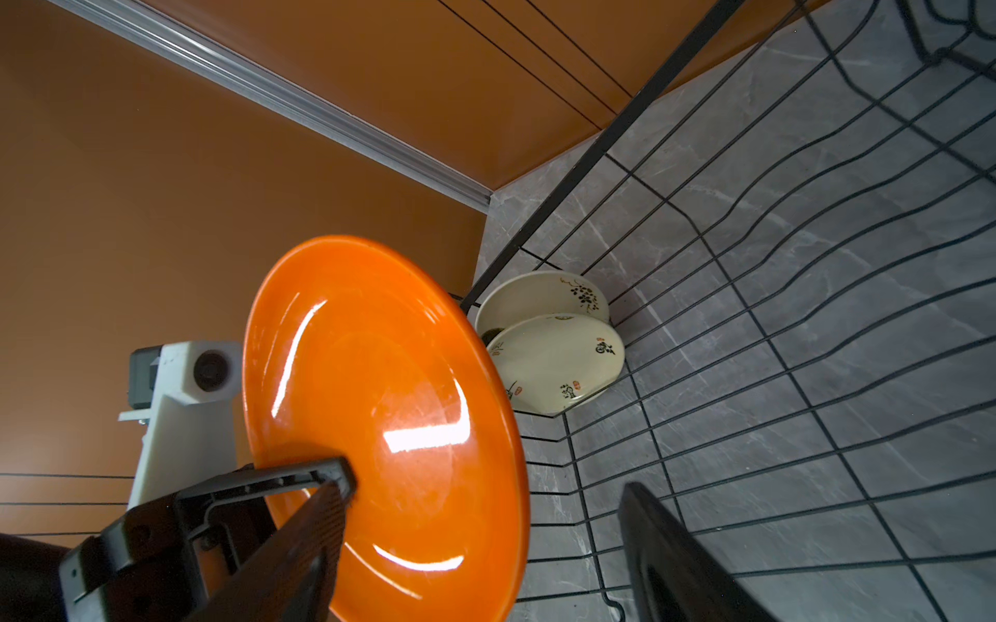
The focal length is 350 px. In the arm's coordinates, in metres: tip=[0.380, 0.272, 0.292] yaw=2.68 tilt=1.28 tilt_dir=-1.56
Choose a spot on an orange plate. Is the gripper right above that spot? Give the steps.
Orange plate: pixel (371, 381)
Going straight down, the gripper lands at: (517, 502)
Error right in the picture: about -0.053 m
Error up in the picture: about 0.043 m
Picture right, in the arm's axes = (cos(yaw), sin(yaw)) = (cos(2.68), sin(2.68)) = (-0.895, 0.445)
Picture up, in the arm's axes = (-sin(yaw), cos(yaw)) = (-0.445, -0.895)
Move = error right * picture right + error up * picture up = -0.053 * (-0.895, 0.445) + 0.043 * (-0.445, -0.895) = (0.028, -0.062) m
New position = tip + move = (0.380, 0.272) + (0.028, -0.062) = (0.408, 0.210) m
Distance to move = sqrt(0.028^2 + (-0.062)^2) = 0.068 m
Lined up (within 0.02 m)? 0.068 >= 0.02, so no
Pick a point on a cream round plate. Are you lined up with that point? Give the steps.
Cream round plate: pixel (558, 355)
Going straight down, the gripper lands at: (517, 502)
Error right in the picture: about -0.167 m (as if seen from straight overhead; perspective puts the point's pixel right of the landing spot)
Error up in the picture: about 0.152 m
Picture right, in the arm's axes = (cos(yaw), sin(yaw)) = (cos(2.68), sin(2.68)) = (-0.895, 0.445)
Picture up, in the arm's axes = (-sin(yaw), cos(yaw)) = (-0.445, -0.895)
Move = error right * picture right + error up * picture up = -0.167 * (-0.895, 0.445) + 0.152 * (-0.445, -0.895) = (0.082, -0.210) m
New position = tip + move = (0.380, 0.272) + (0.082, -0.210) = (0.462, 0.062) m
Distance to move = sqrt(0.082^2 + (-0.210)^2) = 0.225 m
Lined up (within 0.02 m)? 0.225 >= 0.02, so no
